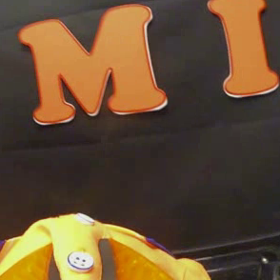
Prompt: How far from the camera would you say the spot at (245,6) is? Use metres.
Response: 0.750 m

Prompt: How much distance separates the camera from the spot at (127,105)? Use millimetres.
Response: 816 mm

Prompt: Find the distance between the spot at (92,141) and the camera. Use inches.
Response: 33.1 in

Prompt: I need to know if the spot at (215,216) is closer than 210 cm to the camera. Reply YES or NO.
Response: YES

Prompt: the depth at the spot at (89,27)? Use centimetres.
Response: 77.7 cm

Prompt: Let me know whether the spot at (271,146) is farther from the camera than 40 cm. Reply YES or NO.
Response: YES

